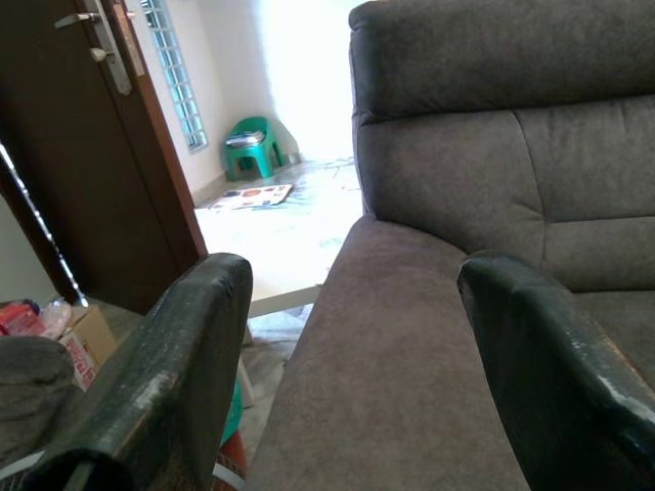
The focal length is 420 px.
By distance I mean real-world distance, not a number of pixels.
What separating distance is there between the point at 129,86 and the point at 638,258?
3.868ft

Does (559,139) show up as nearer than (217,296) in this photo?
No

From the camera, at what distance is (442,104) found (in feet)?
2.356

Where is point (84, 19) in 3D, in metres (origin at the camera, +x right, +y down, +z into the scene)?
(-0.609, -0.541, 1.015)

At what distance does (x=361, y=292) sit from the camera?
1.881ft

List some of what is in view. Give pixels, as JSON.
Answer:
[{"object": "dark wooden door", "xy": [72, 153]}, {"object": "green plastic stool", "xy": [249, 152]}]

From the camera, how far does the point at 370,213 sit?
0.817m

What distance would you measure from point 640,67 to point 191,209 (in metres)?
1.091

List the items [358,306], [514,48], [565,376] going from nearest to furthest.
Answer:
[565,376], [358,306], [514,48]

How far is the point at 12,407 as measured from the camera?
536 millimetres

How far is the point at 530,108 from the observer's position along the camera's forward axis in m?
0.697

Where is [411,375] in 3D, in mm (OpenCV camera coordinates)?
(82, 139, 420)

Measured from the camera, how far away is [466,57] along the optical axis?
26.54 inches

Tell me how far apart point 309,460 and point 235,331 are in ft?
1.007

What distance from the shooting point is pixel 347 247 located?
0.751 metres

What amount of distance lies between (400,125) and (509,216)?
248mm

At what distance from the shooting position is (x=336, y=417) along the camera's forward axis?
1.239ft

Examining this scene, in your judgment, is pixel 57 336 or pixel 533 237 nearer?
pixel 533 237
